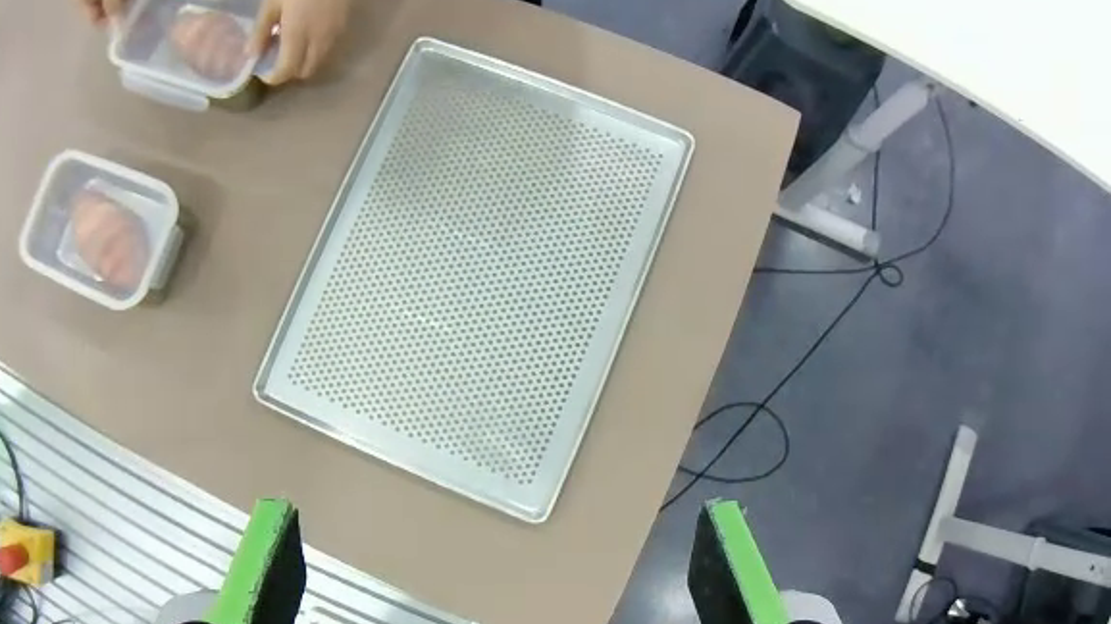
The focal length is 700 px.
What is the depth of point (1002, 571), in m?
1.394
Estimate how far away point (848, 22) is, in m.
0.682
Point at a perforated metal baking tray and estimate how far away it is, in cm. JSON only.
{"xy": [449, 334], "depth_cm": 65.6}
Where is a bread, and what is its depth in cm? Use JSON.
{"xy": [112, 239], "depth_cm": 65.6}
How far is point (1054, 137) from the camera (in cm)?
65.2
